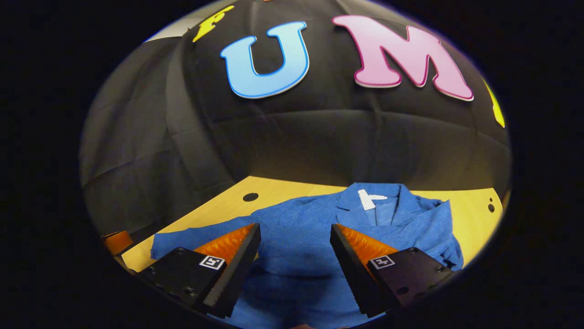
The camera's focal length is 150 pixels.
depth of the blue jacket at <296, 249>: 22.7 centimetres
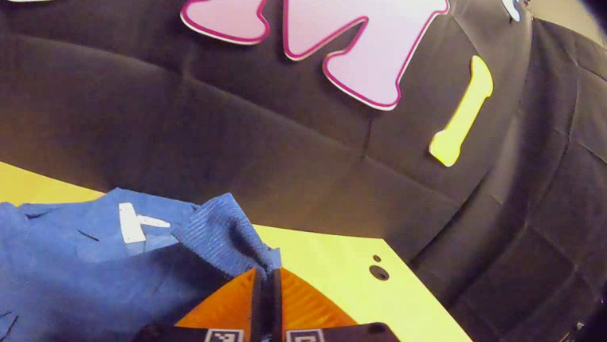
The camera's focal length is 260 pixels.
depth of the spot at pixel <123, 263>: 23.9 centimetres
